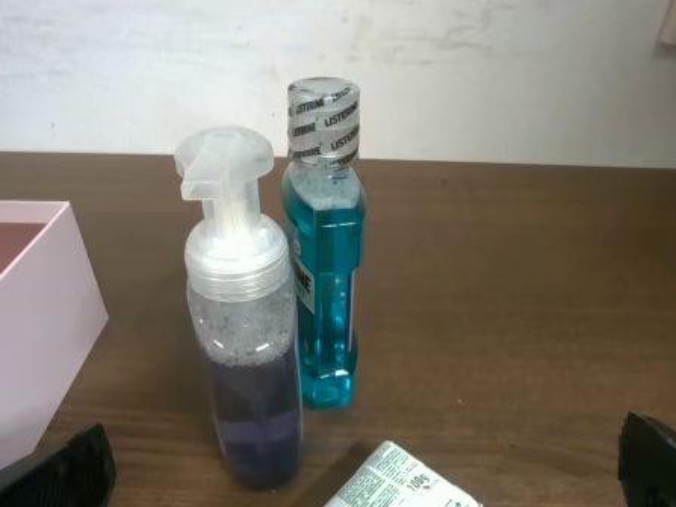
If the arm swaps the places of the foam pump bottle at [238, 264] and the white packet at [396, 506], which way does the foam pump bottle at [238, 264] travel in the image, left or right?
Right

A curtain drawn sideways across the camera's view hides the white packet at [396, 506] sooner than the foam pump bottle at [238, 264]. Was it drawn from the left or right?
Right

